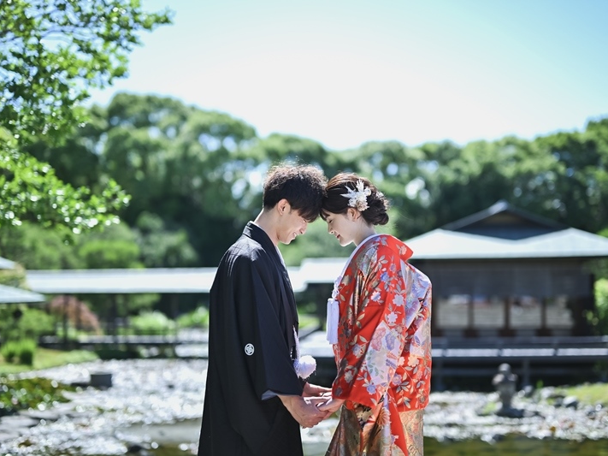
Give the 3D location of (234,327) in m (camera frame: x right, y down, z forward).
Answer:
(-0.31, 0.44, 3.37)

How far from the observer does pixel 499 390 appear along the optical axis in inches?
473

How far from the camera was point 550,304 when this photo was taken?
16546 millimetres

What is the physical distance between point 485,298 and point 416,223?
67.0 ft

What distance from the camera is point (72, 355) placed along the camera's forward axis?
67.6 ft

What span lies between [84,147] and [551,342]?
28312 millimetres

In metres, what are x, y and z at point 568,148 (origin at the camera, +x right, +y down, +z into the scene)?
(12.94, -3.90, 37.21)

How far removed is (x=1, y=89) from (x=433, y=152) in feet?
121

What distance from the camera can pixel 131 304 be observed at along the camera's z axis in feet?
101

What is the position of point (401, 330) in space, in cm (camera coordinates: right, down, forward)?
(43, 45, 336)

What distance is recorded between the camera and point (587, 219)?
34154mm

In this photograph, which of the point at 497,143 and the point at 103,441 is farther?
the point at 497,143

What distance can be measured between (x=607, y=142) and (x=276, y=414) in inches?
1496

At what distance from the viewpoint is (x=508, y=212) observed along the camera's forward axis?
1872 cm

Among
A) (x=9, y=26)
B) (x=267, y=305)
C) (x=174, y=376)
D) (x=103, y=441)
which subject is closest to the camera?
(x=267, y=305)

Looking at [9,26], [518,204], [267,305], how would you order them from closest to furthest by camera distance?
[267,305] < [9,26] < [518,204]

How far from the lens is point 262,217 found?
358cm

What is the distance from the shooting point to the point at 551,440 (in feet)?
32.6

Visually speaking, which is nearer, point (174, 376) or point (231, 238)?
point (174, 376)

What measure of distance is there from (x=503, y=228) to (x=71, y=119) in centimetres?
1394

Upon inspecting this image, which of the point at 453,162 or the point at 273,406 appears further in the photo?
the point at 453,162

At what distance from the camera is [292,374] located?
335 centimetres

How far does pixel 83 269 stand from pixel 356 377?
29.2 m
